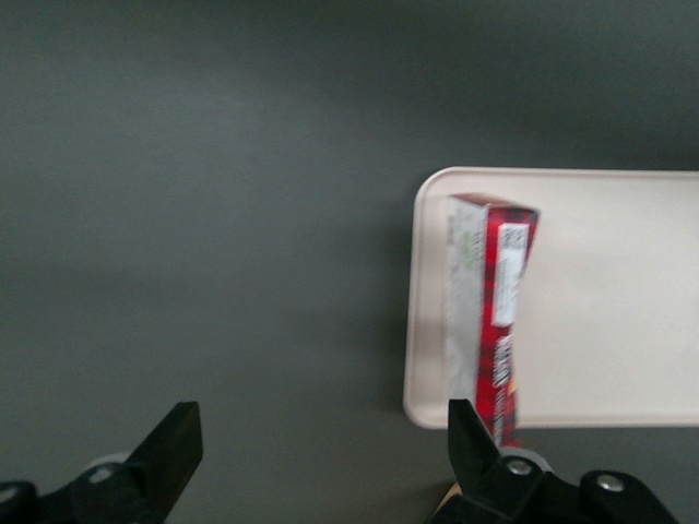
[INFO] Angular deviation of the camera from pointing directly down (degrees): 13
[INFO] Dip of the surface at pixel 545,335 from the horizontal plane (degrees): 1
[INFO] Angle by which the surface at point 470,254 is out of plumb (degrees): 2
